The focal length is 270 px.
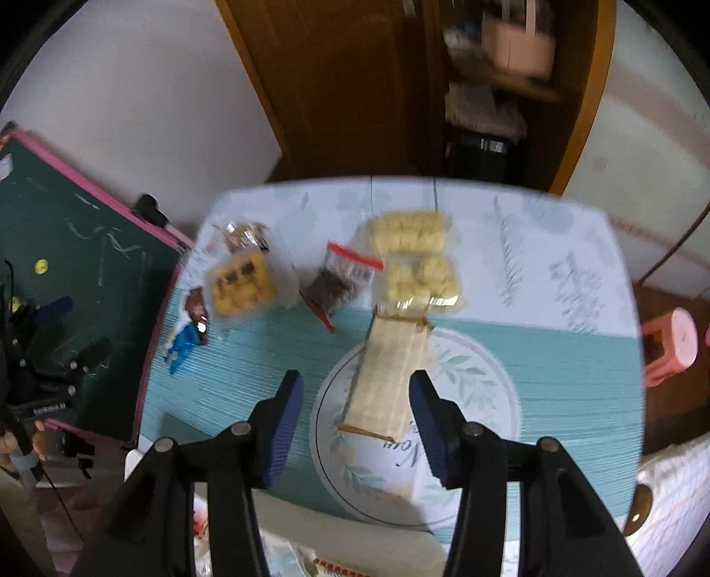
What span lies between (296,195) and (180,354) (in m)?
0.279

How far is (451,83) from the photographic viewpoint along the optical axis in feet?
2.715

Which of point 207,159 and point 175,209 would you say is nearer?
point 175,209

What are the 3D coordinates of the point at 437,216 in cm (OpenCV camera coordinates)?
(9.2, -10.0, 28.4)

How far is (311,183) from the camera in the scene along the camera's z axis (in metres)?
0.385

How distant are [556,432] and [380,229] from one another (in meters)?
0.286

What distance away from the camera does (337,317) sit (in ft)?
0.944

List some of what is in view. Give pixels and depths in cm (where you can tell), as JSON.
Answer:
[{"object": "pink stool", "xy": [670, 351]}, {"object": "teal cloth", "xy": [554, 355], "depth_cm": 22.6}, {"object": "long beige wafer pack", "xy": [386, 381], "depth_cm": 23.8}, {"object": "white leaf-patterned plate", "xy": [479, 400], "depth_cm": 22.8}]

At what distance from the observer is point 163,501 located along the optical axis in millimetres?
43

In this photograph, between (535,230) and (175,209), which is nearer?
(535,230)

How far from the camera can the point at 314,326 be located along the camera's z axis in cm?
28.8

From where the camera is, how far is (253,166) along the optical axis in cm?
120.2

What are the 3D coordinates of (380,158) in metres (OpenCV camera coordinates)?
(0.140, -0.847, 1.396)

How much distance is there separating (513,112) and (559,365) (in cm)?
97.8

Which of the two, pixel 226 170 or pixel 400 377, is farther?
pixel 226 170

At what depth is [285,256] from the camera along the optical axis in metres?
0.327

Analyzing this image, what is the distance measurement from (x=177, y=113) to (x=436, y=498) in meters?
1.240

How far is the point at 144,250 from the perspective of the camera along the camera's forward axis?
0.466m
